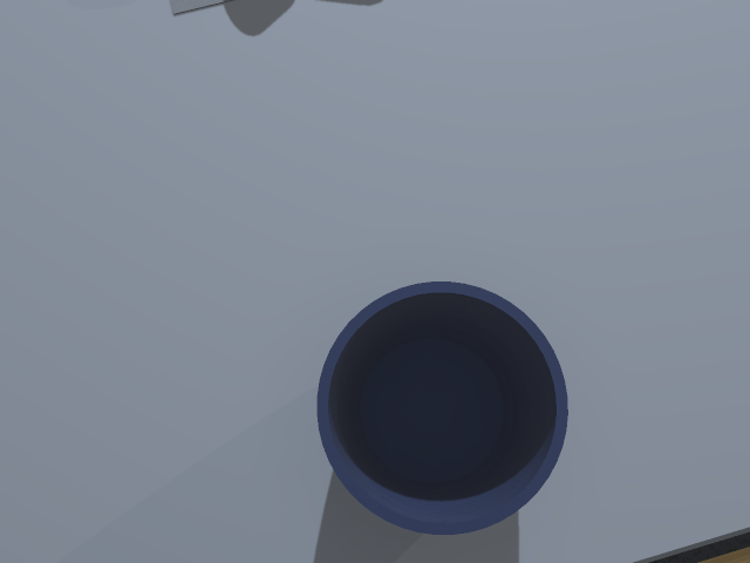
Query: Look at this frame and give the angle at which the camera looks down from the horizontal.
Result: 80 degrees
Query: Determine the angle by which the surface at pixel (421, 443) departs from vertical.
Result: 90 degrees
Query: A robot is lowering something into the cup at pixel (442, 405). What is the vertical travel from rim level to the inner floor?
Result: 0.07 m
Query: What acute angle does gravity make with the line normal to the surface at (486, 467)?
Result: 77 degrees
